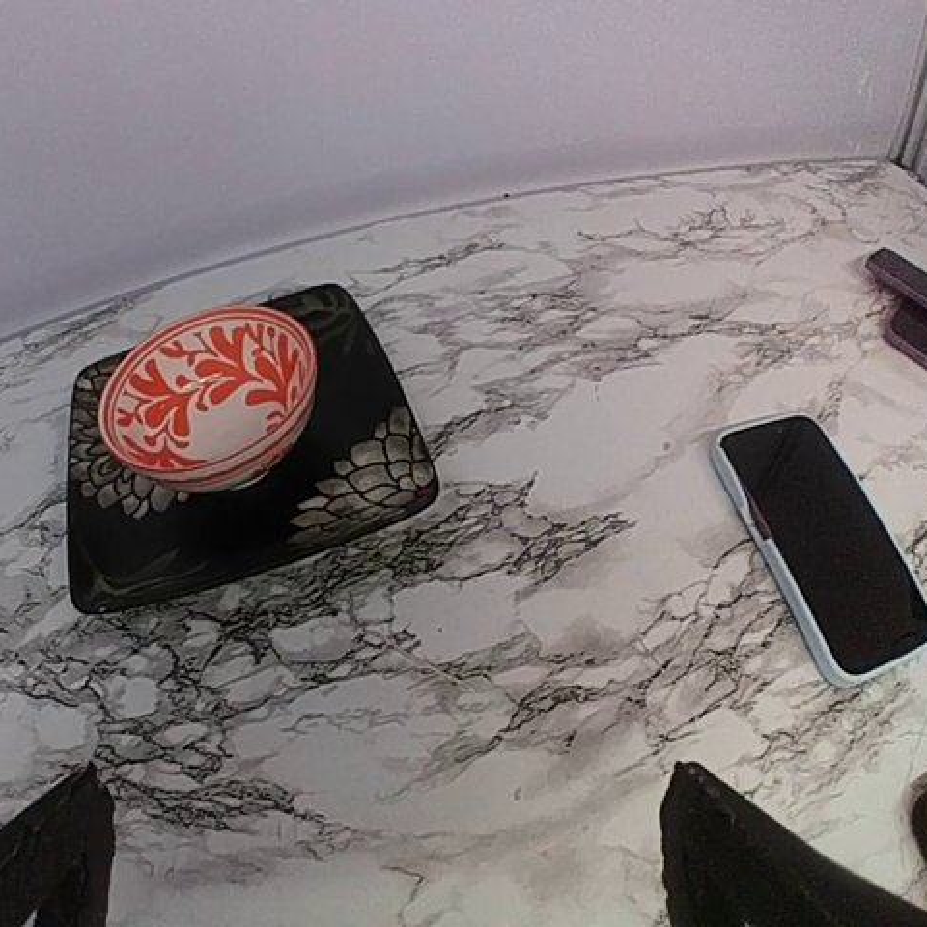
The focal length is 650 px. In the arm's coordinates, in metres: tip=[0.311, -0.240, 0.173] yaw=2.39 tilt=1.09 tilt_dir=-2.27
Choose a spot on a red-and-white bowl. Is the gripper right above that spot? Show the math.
Red-and-white bowl: pixel (209, 400)
Going straight down, the gripper lands at: (434, 870)
Offset right in the image ≈ -0.112 m
Offset up in the image ≈ 0.240 m
Image right, in the arm's axes = (cos(yaw), sin(yaw)) = (cos(2.39), sin(2.39)) = (-0.731, 0.683)
Image up, in the arm's axes = (-sin(yaw), cos(yaw)) = (-0.683, -0.731)
Move = offset right × image right + offset up × image up = -0.112 × (-0.731, 0.683) + 0.240 × (-0.683, -0.731) = (-0.082, -0.252) m
Target = tip + move = (0.311, -0.240) + (-0.082, -0.252) = (0.229, -0.492) m
Length of the move = √((-0.082)² + (-0.252)²) = 0.265 m
Lined up (within 0.02 m)? 0.265 ≥ 0.02, so no
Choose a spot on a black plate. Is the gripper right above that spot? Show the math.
Black plate: pixel (145, 545)
Going straight down, the gripper lands at: (434, 870)
Offset right in the image ≈ -0.141 m
Offset up in the image ≈ 0.157 m
Image right, in the arm's axes = (cos(yaw), sin(yaw)) = (cos(2.39), sin(2.39)) = (-0.731, 0.683)
Image up, in the arm's axes = (-sin(yaw), cos(yaw)) = (-0.683, -0.731)
Move = offset right × image right + offset up × image up = -0.141 × (-0.731, 0.683) + 0.157 × (-0.683, -0.731) = (-0.004, -0.211) m
Target = tip + move = (0.311, -0.240) + (-0.004, -0.211) = (0.307, -0.451) m
Length of the move = √((-0.004)² + (-0.211)²) = 0.211 m
Lined up (within 0.02 m)? 0.211 ≥ 0.02, so no
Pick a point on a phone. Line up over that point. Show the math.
Phone: pixel (850, 588)
Going straight down, the gripper lands at: (434, 870)
Offset right in the image ≈ 0.207 m
Offset up in the image ≈ 0.095 m
Image right, in the arm's axes = (cos(yaw), sin(yaw)) = (cos(2.39), sin(2.39)) = (-0.731, 0.683)
Image up, in the arm's axes = (-sin(yaw), cos(yaw)) = (-0.683, -0.731)
Move = offset right × image right + offset up × image up = 0.207 × (-0.731, 0.683) + 0.095 × (-0.683, -0.731) = (-0.216, 0.072) m
Target = tip + move = (0.311, -0.240) + (-0.216, 0.072) = (0.095, -0.168) m
Length of the move = √((-0.216)² + 0.072²) = 0.228 m
Already lined up (within 0.02 m)? 0.228 ≥ 0.02, so no
